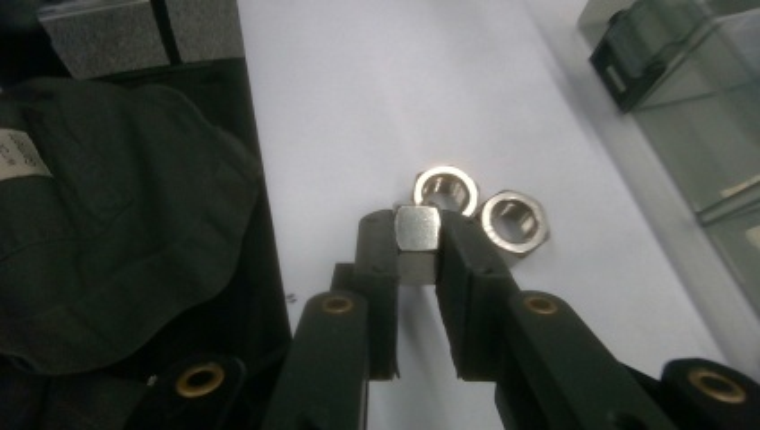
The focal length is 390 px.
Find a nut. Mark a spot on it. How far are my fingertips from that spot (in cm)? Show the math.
Where the fingertips would meet: pixel (410, 245), depth ≈ 11.2 cm
Nut: pixel (418, 219), depth ≈ 9.8 cm
Forward = object depth − fingertip depth = 9.8 − 11.2 = -1.4 cm
Right of the fingertips ≈ 0.1 cm
Down from the fingertips ≈ -0.7 cm
Total distance = √(forward² + right² + down²) = √((-1.4)² + 0.1² + (-0.7)²) = 1.6 cm
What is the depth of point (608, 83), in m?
0.14
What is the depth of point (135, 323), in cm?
18.1
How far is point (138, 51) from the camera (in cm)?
99.9
